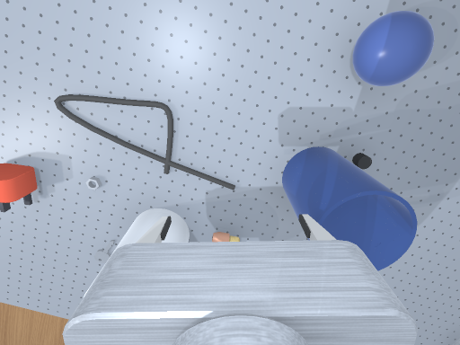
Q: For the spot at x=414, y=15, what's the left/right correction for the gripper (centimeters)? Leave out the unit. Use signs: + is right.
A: 13.4
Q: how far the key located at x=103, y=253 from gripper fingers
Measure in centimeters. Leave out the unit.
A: 23.3
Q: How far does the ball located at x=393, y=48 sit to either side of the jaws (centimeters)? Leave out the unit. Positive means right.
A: 11.9
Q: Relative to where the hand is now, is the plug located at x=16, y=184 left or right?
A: left
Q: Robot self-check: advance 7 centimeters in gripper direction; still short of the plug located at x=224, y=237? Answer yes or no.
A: yes
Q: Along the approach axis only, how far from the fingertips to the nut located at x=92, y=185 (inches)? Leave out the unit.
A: 4.0
